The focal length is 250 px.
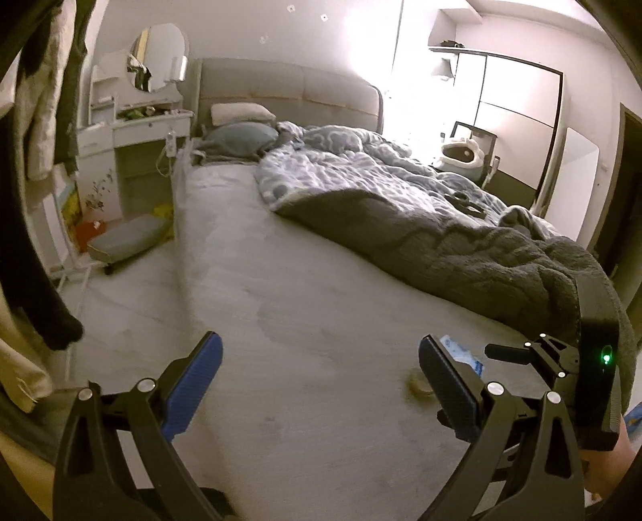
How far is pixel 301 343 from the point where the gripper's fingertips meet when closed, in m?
0.151

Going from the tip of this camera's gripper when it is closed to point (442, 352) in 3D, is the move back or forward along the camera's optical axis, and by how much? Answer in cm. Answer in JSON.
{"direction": "back", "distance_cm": 4.1}

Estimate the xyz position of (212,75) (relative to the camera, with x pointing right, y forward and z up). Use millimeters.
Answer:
(-661, 1073, 1178)

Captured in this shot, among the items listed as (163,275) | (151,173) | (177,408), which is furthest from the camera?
(151,173)

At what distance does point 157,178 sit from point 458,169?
206.8 cm

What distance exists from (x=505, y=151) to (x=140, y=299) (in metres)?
2.587

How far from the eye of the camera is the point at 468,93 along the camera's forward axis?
5.082 feet

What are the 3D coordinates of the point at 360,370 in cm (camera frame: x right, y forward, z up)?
(4.4, 24.6, -11.3)

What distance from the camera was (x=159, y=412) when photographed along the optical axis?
58 mm

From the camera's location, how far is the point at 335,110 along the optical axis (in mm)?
1570

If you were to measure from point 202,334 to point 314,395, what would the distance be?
0.160 metres

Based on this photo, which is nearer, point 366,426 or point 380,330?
point 366,426

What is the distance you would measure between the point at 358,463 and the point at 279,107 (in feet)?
5.713

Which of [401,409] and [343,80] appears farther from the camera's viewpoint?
[343,80]

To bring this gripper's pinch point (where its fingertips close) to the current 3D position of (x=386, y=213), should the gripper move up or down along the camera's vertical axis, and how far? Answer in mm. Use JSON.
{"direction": "up", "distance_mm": 126}

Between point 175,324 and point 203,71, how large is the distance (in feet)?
4.761

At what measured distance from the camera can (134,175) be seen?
1141mm

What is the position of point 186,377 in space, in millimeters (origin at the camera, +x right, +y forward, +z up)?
(-49, 75, -41)

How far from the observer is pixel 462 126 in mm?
1676

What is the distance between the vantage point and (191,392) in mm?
76

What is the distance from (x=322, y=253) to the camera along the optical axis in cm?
43.2

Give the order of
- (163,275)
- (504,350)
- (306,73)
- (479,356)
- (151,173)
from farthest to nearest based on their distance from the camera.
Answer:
(306,73)
(151,173)
(163,275)
(479,356)
(504,350)

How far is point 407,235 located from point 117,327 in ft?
3.163

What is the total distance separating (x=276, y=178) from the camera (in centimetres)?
62.0

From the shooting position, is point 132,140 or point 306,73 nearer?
point 132,140

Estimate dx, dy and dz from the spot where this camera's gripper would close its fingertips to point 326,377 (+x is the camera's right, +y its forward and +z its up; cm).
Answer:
(0.8, 10.6, -8.1)

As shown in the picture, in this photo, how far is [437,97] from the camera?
1779 millimetres
